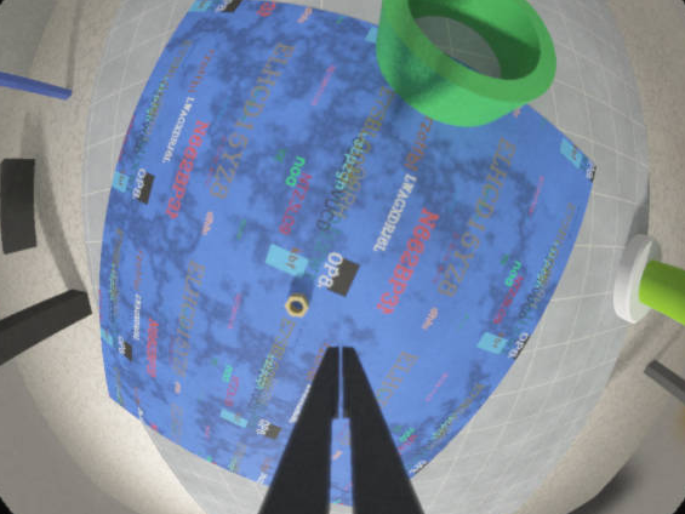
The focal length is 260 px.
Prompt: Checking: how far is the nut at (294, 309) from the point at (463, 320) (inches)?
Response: 4.4 inches.

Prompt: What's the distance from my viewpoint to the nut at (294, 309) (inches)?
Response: 6.3 inches.

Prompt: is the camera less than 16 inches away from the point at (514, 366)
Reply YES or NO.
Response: YES.

